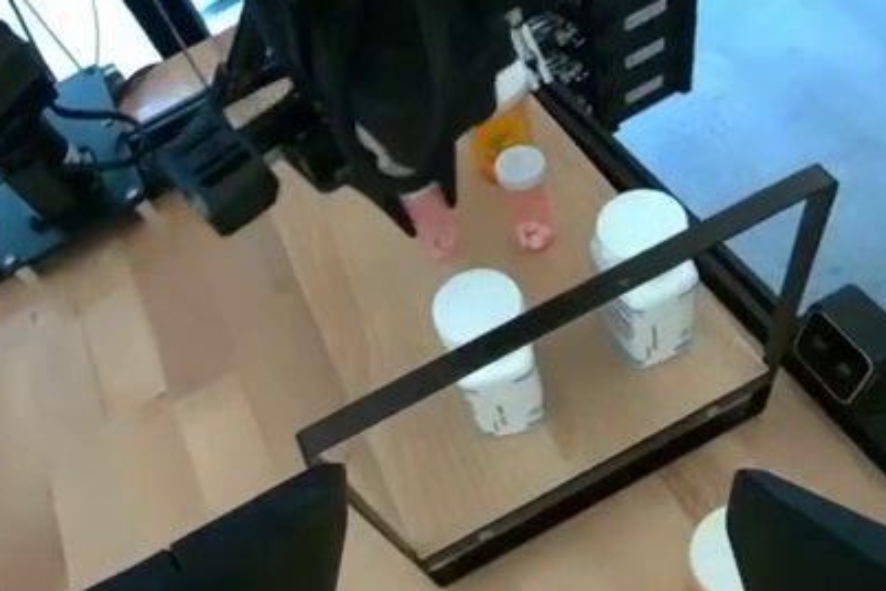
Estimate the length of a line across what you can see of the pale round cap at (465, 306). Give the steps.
Physical size ≈ 3.8 cm
Edges: (435, 322), (513, 282)
Size in the image = √((513 − 435)² + (322 − 282)²) = 88 px
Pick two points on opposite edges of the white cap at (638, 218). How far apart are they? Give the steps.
Physical size ≈ 3.7 cm
Edges: (598, 239), (675, 200)
Size in the image = √((675 − 598)² + (239 − 200)²) = 86 px
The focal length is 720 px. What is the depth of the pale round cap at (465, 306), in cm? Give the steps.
Distance = focal length × physical size ÷ size in the image = 720 × 3.8 ÷ 88 = 31.1 cm
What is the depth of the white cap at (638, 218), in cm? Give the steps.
Distance = focal length × physical size ÷ size in the image = 720 × 3.7 ÷ 86 = 31.0 cm
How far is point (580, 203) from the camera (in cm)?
43.1
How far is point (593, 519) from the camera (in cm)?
38.3
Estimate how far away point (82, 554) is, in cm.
43.7
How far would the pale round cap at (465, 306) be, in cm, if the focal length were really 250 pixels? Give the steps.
Distance = focal length × physical size ÷ size in the image = 250 × 3.8 ÷ 88 = 10.8 cm
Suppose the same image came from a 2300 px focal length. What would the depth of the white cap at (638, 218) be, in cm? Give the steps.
Distance = focal length × physical size ÷ size in the image = 2300 × 3.7 ÷ 86 = 99.0 cm
